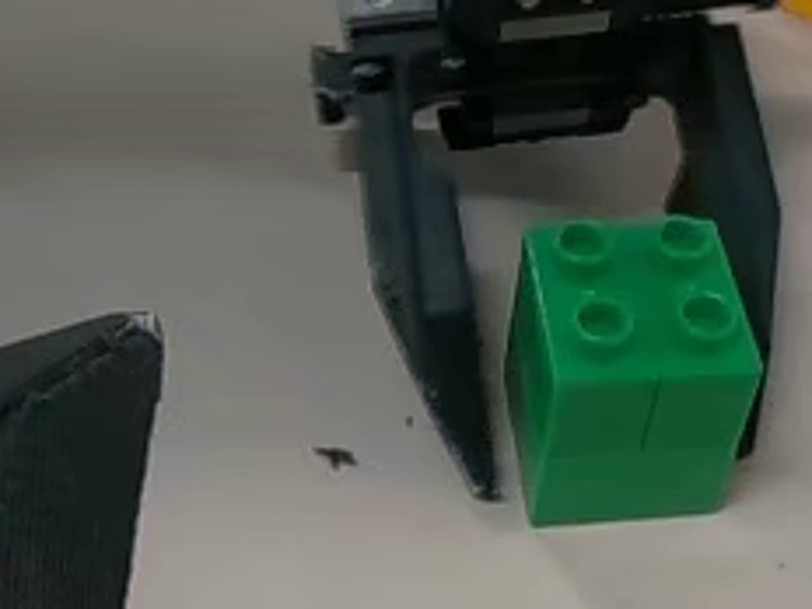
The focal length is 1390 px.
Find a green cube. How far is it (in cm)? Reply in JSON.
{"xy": [635, 365], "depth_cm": 19.6}
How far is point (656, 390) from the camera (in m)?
0.197
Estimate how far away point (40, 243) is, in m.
0.244
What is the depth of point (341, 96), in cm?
23.6
